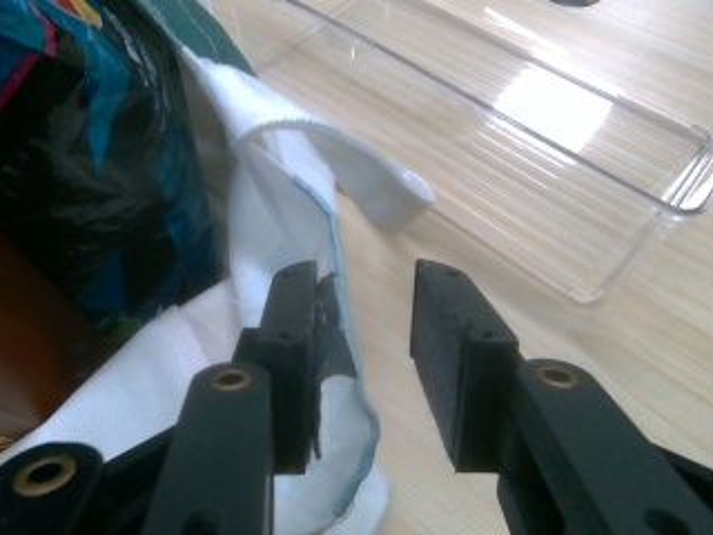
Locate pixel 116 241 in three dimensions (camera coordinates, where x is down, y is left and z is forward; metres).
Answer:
(-0.008, 0.073, 0.143)

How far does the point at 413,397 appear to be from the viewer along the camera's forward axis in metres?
0.223

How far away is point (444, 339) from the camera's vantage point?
0.084 m

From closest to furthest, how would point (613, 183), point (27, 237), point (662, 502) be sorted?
point (662, 502) → point (27, 237) → point (613, 183)

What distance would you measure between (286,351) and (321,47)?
313 mm

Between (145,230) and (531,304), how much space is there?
0.607ft

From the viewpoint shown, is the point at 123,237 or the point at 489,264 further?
the point at 489,264

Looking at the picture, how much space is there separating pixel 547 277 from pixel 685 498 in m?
0.216

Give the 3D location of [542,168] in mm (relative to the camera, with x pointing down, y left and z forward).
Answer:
(-58, -109, 292)

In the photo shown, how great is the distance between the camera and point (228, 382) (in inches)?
2.70

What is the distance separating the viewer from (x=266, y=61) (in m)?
0.332

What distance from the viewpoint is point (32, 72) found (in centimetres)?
10.4

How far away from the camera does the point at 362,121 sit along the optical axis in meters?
0.307

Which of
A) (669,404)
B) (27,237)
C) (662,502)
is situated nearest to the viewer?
(662,502)

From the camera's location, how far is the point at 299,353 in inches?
2.94

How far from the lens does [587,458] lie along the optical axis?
5.6 centimetres

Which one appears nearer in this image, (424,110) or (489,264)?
(489,264)

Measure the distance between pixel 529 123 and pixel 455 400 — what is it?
0.273 metres

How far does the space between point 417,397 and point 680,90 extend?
10.79 inches

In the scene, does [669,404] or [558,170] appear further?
[558,170]

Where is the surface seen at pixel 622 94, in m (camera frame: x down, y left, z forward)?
(-0.112, -0.172, 0.325)

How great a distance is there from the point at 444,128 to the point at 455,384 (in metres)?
0.254

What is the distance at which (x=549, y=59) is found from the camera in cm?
34.0
